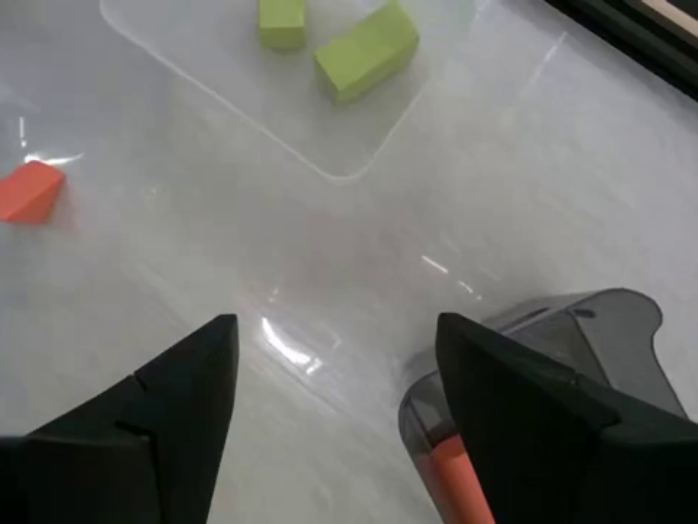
Which way must you shift to be aligned with the small green block seen at x=282, y=34: left or right?
A. left
B. right
Answer:
A.
How far forward until the jaws are level with the small green block seen at x=282, y=34?
A. 495 mm
B. 239 mm
Answer:
B.
